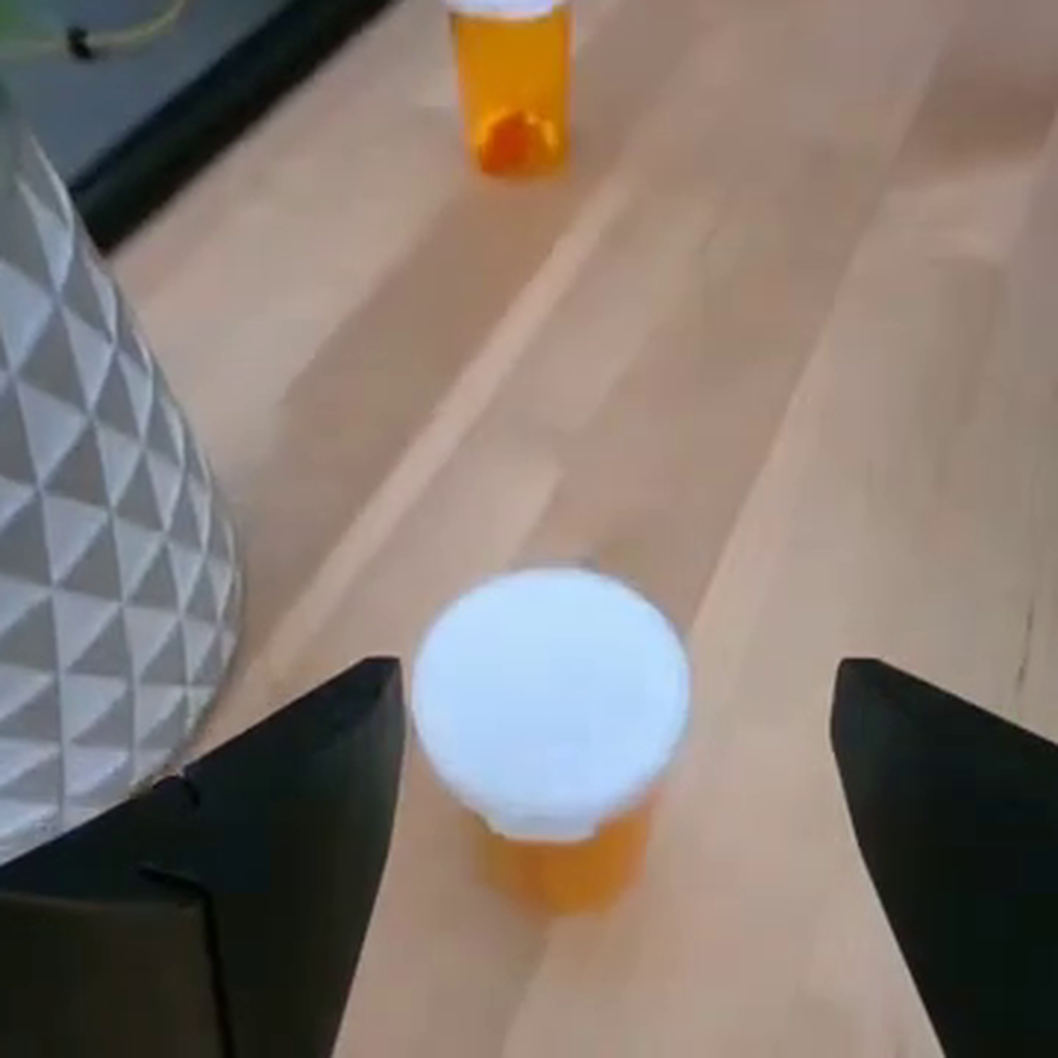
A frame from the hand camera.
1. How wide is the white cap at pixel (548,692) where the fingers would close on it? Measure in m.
0.045
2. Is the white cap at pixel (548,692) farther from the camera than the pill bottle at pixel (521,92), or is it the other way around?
pill bottle
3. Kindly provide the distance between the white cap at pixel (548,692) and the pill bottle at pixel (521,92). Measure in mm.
251
